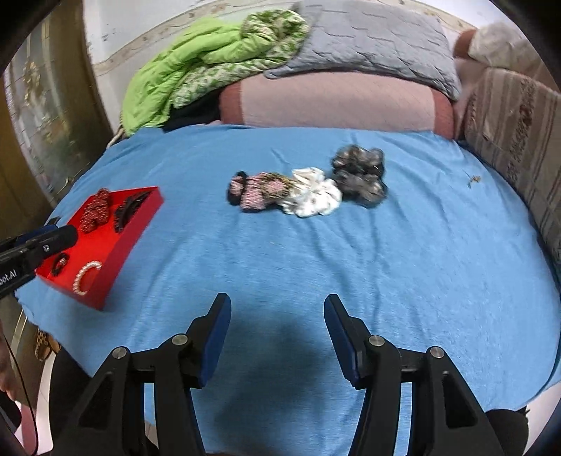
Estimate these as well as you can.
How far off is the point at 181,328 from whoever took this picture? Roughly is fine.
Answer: 8 inches.
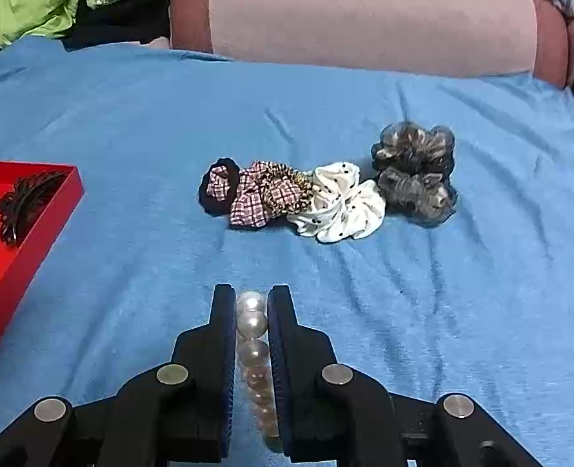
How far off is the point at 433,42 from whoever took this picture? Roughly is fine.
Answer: 24 inches.
